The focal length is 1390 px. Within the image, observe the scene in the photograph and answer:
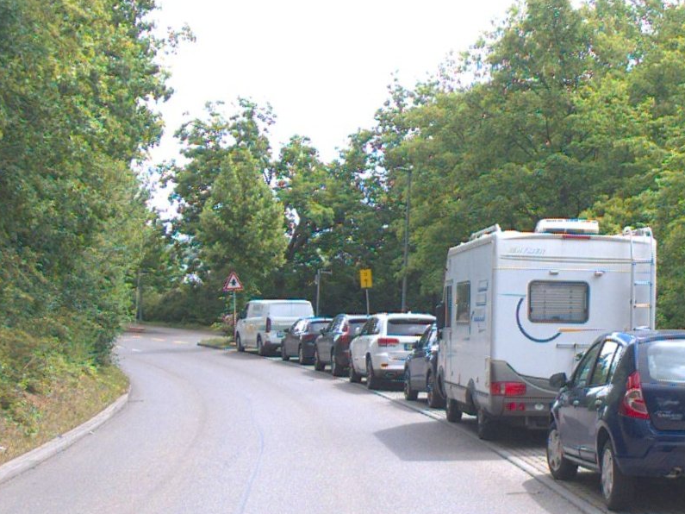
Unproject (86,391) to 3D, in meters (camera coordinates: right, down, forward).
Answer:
(-4.82, 2.44, 26.60)

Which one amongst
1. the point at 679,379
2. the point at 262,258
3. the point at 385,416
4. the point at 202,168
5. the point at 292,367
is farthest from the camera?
the point at 202,168

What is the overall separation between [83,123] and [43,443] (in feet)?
12.7

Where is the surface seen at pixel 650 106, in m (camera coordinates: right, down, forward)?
(8.72, -4.07, 39.16)

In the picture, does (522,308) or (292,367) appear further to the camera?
(292,367)

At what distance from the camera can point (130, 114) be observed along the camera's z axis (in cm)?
2353

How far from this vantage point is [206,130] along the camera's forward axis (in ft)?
247

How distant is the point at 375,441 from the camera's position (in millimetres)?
19976

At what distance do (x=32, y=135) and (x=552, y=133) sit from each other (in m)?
33.2

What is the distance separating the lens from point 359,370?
35190mm

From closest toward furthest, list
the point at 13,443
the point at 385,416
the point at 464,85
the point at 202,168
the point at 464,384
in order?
the point at 13,443 → the point at 464,384 → the point at 385,416 → the point at 464,85 → the point at 202,168

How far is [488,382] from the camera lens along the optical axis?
18.3 metres

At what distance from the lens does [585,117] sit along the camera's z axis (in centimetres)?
4096

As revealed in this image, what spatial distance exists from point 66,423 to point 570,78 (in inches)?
1045

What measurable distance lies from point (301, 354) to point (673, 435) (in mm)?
34211

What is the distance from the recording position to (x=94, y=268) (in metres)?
32.2

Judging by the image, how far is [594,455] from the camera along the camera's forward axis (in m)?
12.9

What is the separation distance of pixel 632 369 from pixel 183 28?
14236 mm

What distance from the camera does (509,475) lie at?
15.3m

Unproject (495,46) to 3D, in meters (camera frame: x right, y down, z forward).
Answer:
(5.04, -6.58, 45.87)

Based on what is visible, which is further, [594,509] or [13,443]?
[13,443]

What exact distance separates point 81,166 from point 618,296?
793 centimetres

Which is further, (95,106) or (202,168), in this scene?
(202,168)
